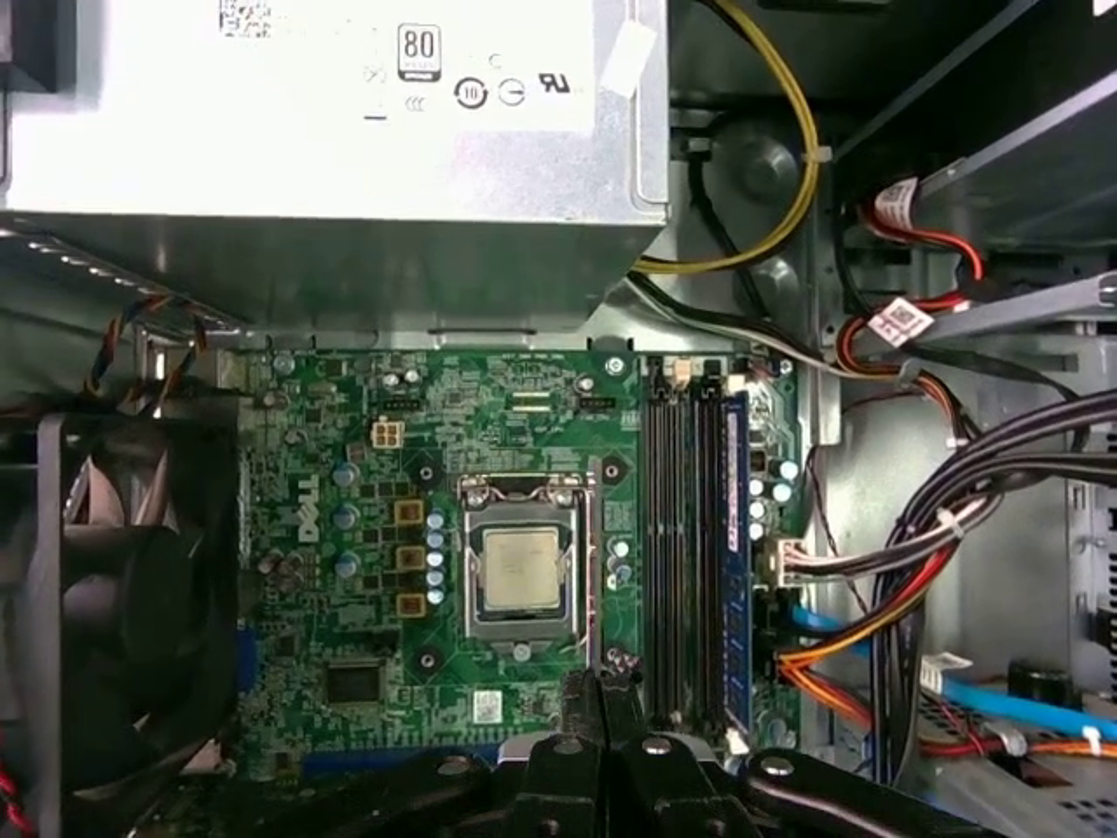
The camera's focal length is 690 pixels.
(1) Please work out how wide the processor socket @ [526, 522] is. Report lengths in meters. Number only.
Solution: 0.049
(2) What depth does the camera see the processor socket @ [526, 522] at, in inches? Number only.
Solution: 10.9
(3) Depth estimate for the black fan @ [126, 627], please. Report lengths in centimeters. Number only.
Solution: 15.9
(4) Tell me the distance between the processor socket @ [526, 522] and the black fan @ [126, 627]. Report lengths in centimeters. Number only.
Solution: 14.6
